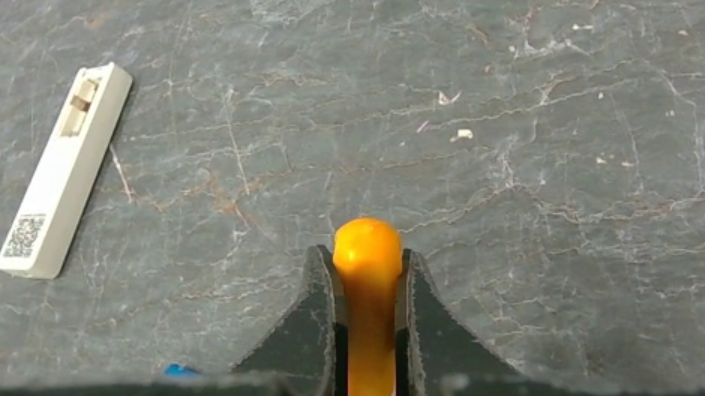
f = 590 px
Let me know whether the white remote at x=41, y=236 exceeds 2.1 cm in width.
yes
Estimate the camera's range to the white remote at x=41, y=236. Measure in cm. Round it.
34 cm.
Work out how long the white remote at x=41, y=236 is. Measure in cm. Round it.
It's 15 cm long.
